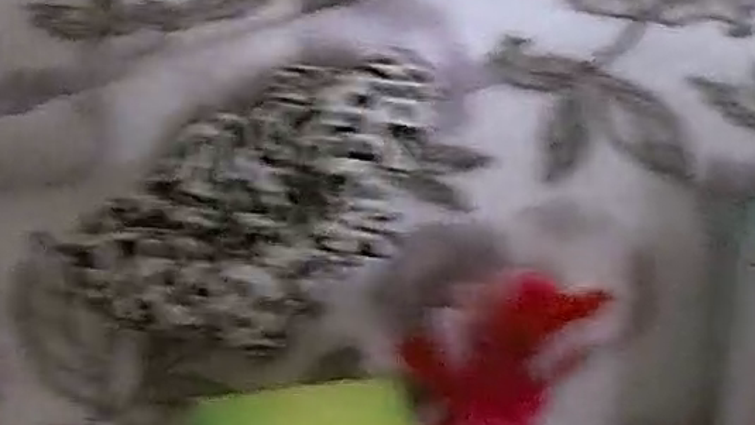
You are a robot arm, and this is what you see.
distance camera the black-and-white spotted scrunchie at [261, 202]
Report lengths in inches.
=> About 7.7 in from the camera.
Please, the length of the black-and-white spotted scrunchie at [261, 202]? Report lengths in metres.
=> Roughly 0.084 m at its longest.
